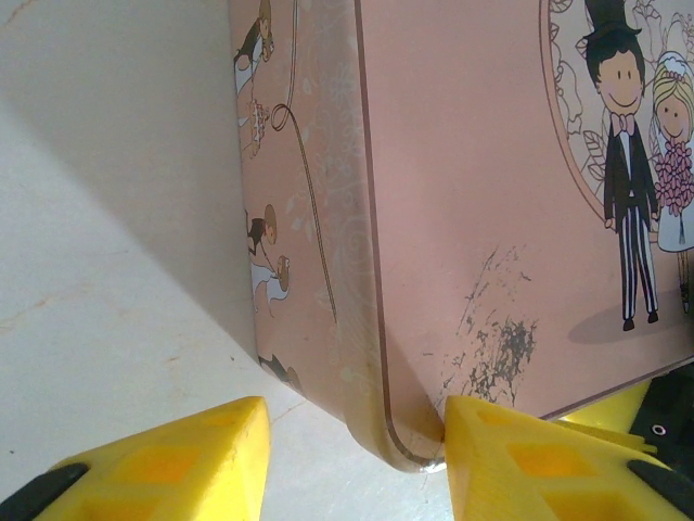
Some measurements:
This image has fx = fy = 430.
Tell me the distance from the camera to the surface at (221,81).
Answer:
15.1 cm.
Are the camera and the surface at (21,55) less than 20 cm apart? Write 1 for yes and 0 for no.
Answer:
1
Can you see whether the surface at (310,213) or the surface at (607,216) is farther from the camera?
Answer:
The surface at (607,216).
